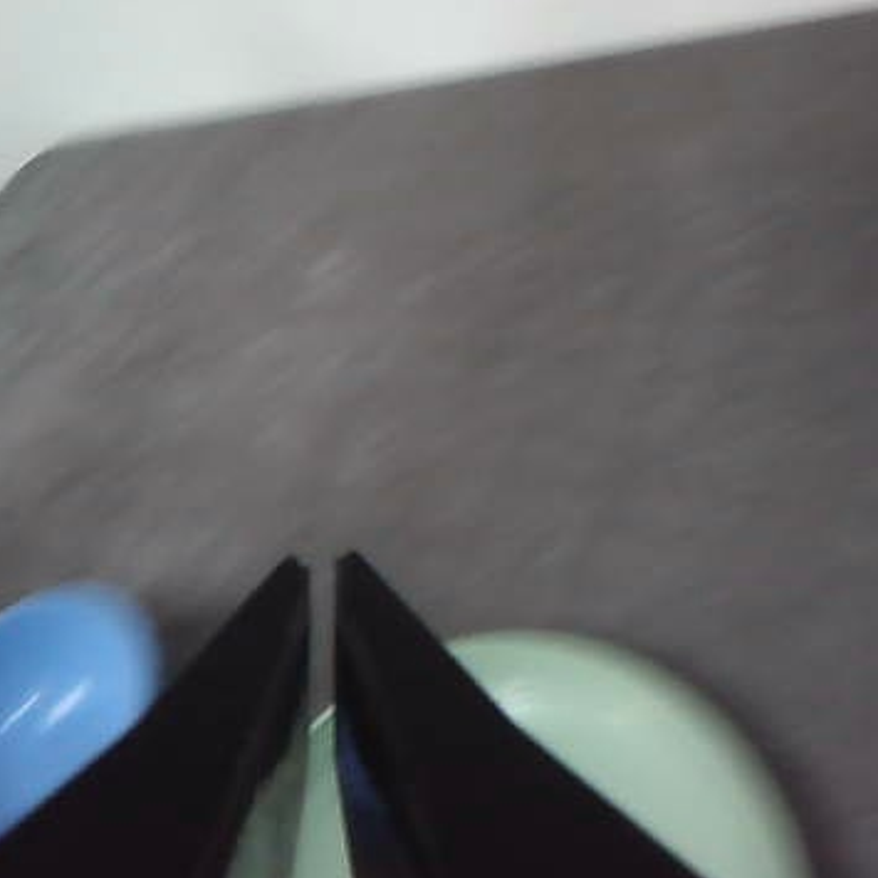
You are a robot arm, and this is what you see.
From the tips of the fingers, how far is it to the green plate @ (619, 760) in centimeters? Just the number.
32.5
